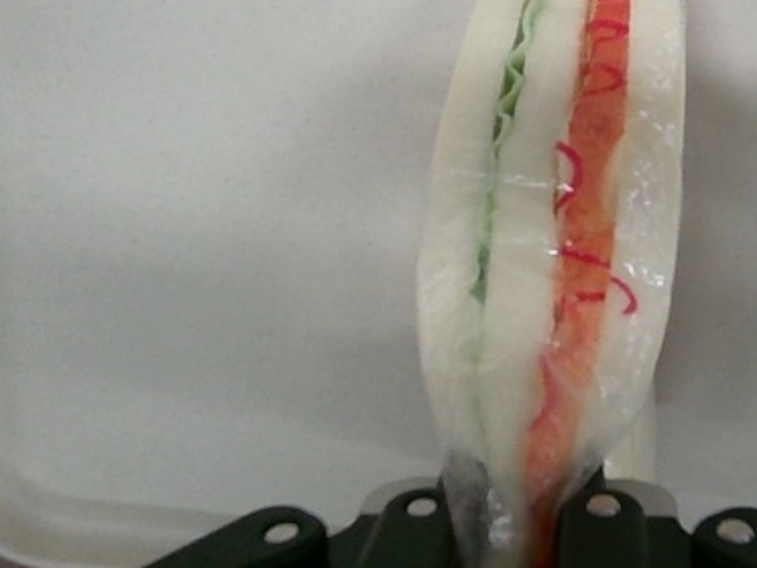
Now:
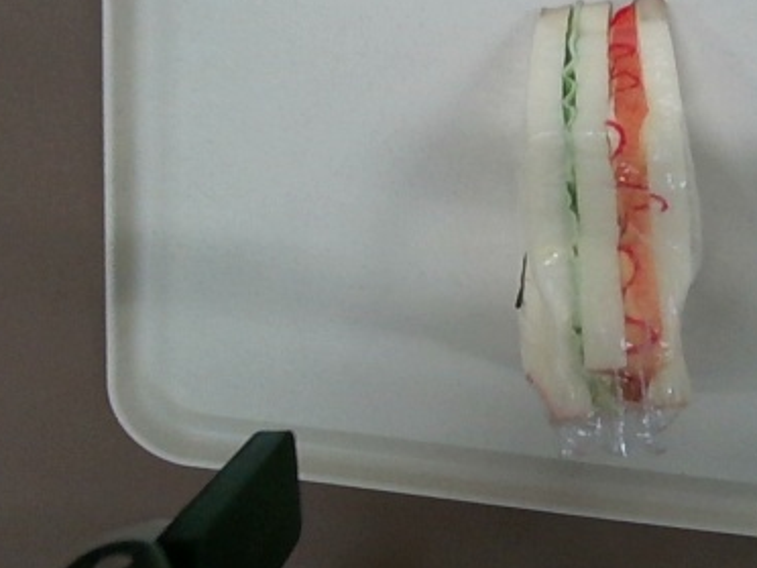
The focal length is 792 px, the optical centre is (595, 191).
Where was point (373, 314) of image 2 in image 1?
[291, 368]
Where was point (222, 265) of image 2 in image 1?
[81, 305]
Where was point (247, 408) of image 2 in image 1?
[131, 489]
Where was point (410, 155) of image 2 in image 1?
[329, 154]
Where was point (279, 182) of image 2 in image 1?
[150, 192]
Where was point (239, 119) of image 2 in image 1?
[85, 105]
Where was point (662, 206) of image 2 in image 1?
moved
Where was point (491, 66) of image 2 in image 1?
[439, 25]
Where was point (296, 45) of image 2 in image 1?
out of view
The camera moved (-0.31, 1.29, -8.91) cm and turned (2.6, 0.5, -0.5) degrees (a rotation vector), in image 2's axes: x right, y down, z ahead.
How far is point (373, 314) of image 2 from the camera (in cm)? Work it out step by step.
Match in image 1: (291, 368)
Lens distortion: small
Without the rotation = (291, 368) rotated by (-2.6, -0.5, 0.5) degrees = (278, 404)
Disparity in x = 278 − 373 = -95 px
Pixels from centre = 278 − 595 = -317 px
Depth = (focal length × move right − pixels from centre × move ahead) ÷ disparity = (792 × (-0.31) − (-317) × (-8.91)) ÷ (-95) = (-245.52 − 2824.47) ÷ (-95) = -3069.99 ÷ (-95) = 32.3 cm
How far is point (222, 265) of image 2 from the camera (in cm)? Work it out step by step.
Match in image 1: (81, 305)
Lens distortion: small
Without the rotation = (81, 305) rotated by (-2.6, -0.5, 0.5) degrees = (66, 338)
Disparity in x = 66 − 222 = -156 px
Pixels from centre = 66 − 595 = -529 px
Depth = (focal length × move right − pixels from centre × move ahead) ÷ disparity = (792 × (-0.31) − (-529) × (-8.91)) ÷ (-156) = (-245.52 − 4713.39) ÷ (-156) = -4958.91 ÷ (-156) = 31.8 cm
